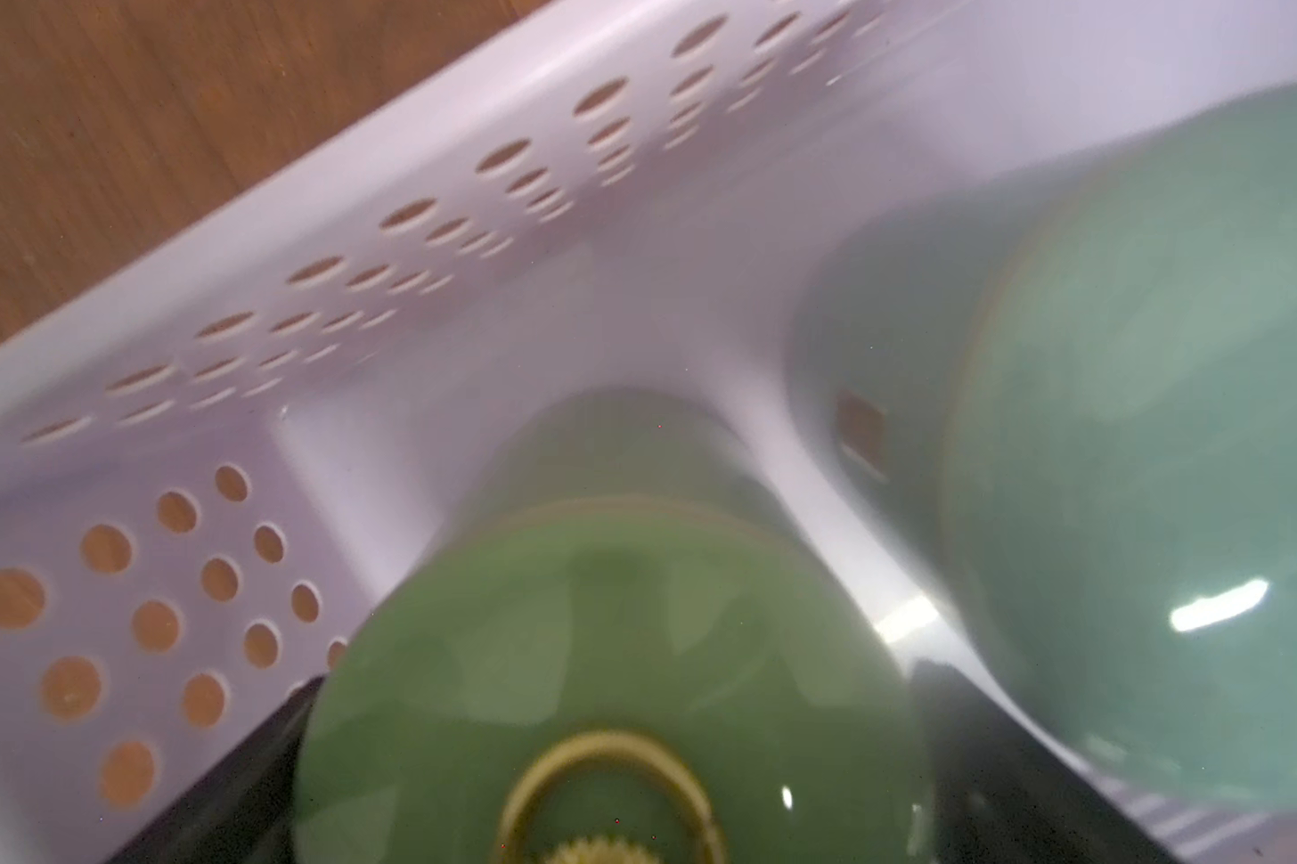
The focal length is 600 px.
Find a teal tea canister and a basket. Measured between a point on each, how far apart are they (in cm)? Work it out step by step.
Teal tea canister: at (1146, 373), depth ≈ 6.3 cm
Basket: at (101, 544), depth ≈ 10.5 cm
Difference in the image plane ≈ 15.1 cm
Depth difference = 10.5 − 6.3 = 4.2 cm
Total distance = √(difference in the image plane² + depth difference²) = √(15.1² + 4.2²) = 15.7 cm
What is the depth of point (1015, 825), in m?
0.07
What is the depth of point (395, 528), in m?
0.16
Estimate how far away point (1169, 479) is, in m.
0.06
